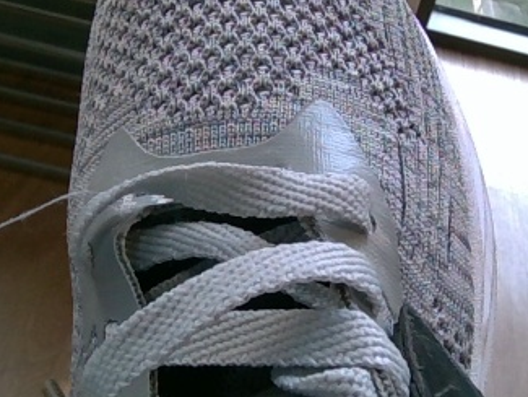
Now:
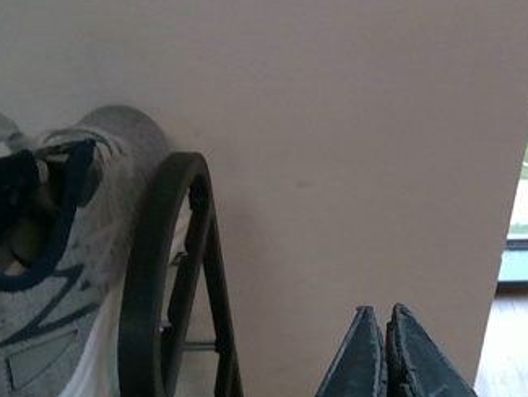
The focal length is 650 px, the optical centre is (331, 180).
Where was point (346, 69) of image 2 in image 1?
hidden
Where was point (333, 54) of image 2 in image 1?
out of view
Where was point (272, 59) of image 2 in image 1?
out of view
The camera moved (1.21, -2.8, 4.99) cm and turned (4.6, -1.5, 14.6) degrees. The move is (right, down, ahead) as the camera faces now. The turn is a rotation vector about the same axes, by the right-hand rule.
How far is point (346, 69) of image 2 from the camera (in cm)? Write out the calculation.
Match in image 1: hidden, so can't triangulate
Depth: about 43.0 cm
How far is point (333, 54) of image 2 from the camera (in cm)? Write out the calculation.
Match in image 1: out of view, so can't triangulate
Depth: about 42.3 cm
